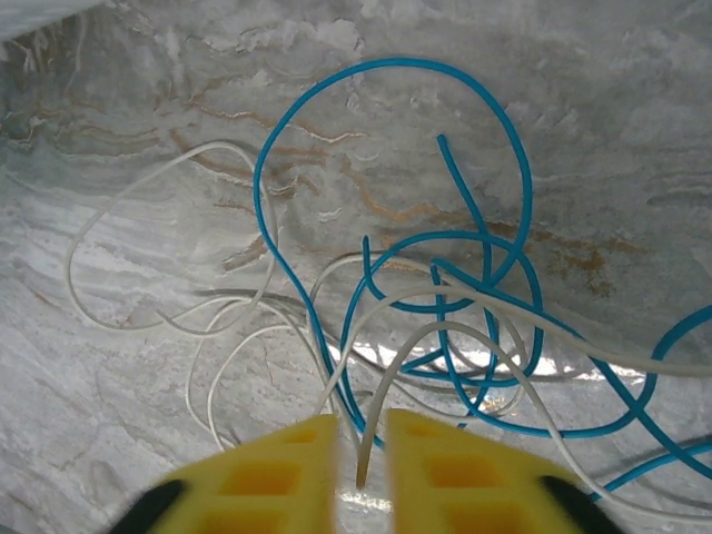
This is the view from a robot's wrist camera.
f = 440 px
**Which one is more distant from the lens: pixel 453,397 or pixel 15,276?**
Pixel 15,276.

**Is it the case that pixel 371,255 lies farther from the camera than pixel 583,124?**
Yep.

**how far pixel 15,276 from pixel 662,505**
Roughly 281 mm.

